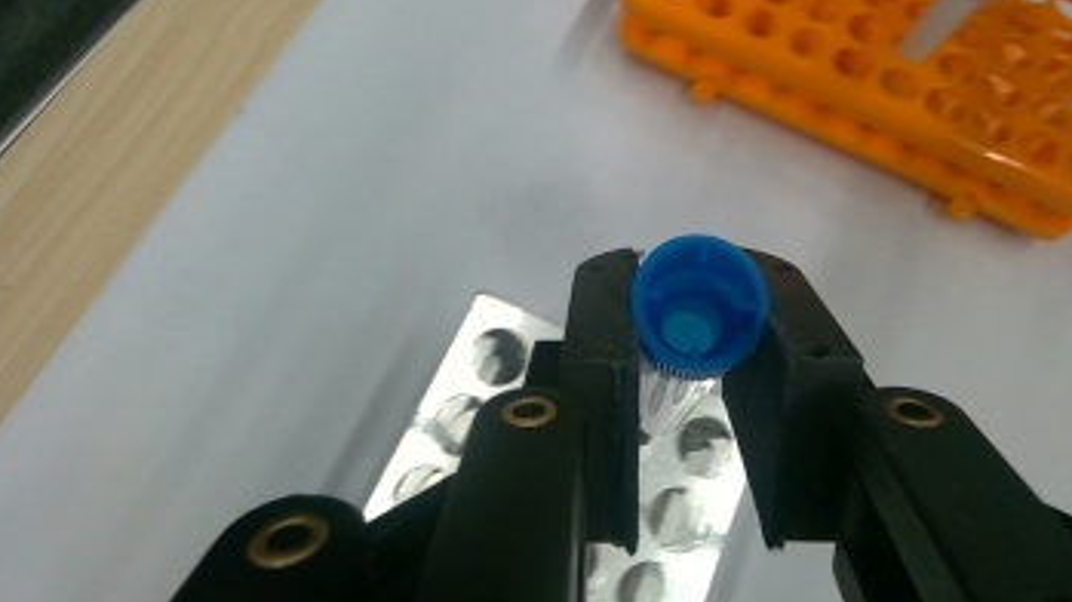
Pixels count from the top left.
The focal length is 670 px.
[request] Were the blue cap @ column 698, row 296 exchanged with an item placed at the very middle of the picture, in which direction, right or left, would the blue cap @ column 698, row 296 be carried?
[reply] Left
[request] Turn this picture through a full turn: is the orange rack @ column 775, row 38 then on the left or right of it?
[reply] Right
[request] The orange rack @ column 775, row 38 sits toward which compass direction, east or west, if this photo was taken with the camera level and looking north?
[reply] East
